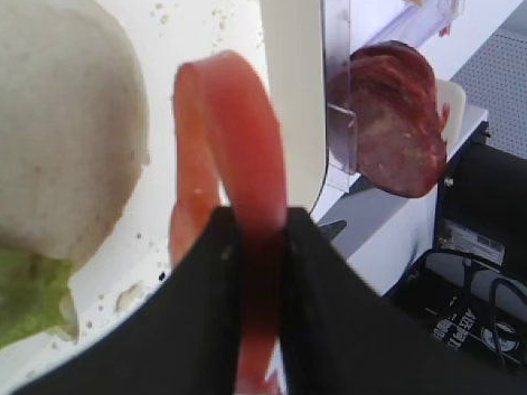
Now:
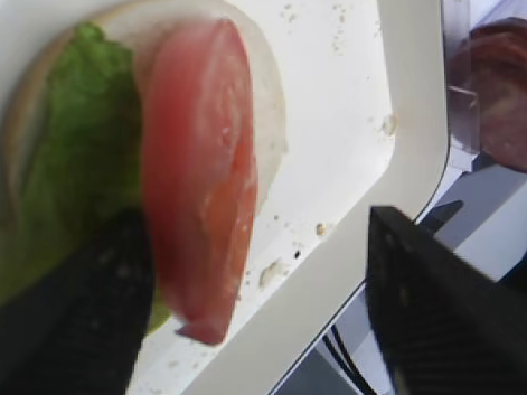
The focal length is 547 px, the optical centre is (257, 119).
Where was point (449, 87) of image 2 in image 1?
[329, 105]
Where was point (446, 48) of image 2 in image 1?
[328, 66]
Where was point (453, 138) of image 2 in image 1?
[332, 157]
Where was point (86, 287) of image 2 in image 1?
on the gripper
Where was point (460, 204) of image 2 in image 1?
[344, 223]
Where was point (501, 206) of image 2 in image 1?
[381, 226]
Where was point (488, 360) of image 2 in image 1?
on the gripper
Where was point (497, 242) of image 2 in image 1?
[376, 261]
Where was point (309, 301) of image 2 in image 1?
hidden
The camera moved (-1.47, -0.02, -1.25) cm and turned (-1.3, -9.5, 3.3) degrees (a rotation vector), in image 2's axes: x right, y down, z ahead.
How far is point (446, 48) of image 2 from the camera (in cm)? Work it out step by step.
Match in image 1: (328, 66)
Lens distortion: small
Corrected for the turn = (328, 66) rotated by (1.3, 9.5, -3.3) degrees = (420, 44)
Shift in x = 420 − 446 = -26 px
Pixels from centre = 420 − 257 = 163 px
Depth = (focal length × move right − pixels from centre × move ahead) / shift = (547 × (-1.47) − 163 × (-1.25)) / (-26) = (-804.09 − (-203.75)) / (-26) = -600.34 / (-26) = 23.1 cm
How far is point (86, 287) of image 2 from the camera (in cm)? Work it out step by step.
Match in image 1: it moves with the camera, so can't triangulate
Estimated depth ≈ 8.4 cm
